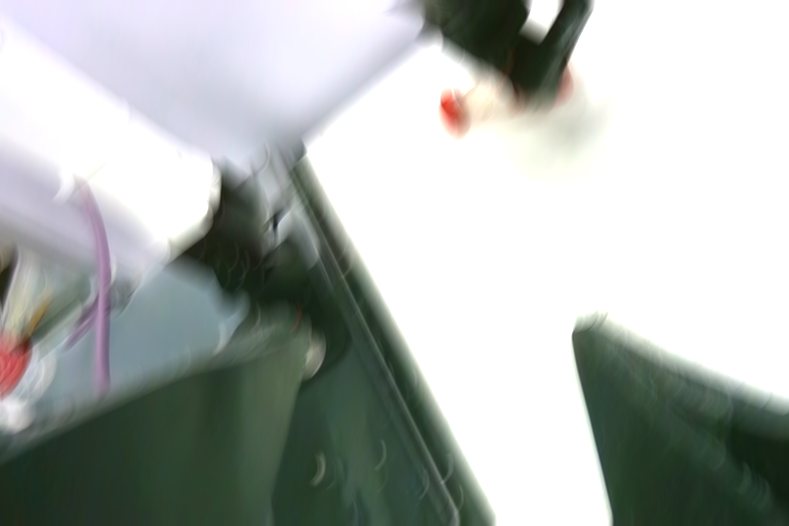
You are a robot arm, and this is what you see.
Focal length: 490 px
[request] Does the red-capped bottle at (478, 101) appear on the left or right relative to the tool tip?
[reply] right
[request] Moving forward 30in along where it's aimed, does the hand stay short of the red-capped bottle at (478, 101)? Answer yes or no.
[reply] No.
